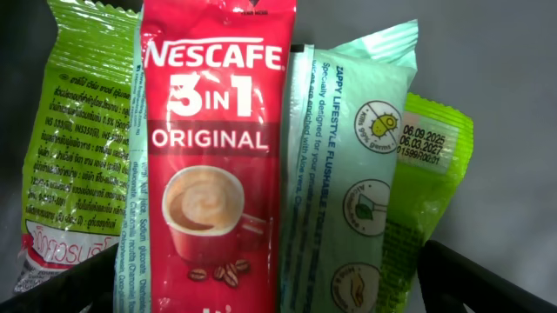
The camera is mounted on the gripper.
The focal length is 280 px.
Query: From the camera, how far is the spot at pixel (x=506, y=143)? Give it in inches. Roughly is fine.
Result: 4
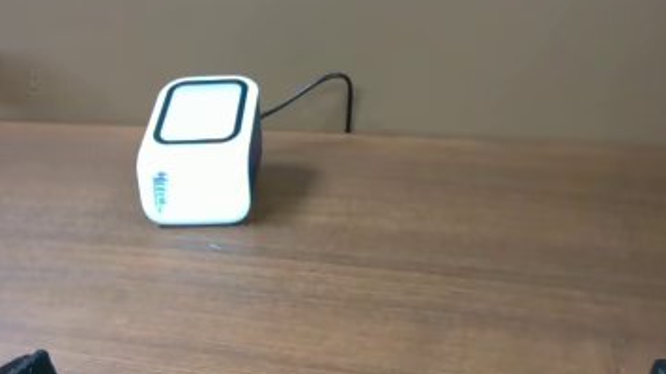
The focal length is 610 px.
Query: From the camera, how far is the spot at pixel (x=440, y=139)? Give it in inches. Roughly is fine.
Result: 24
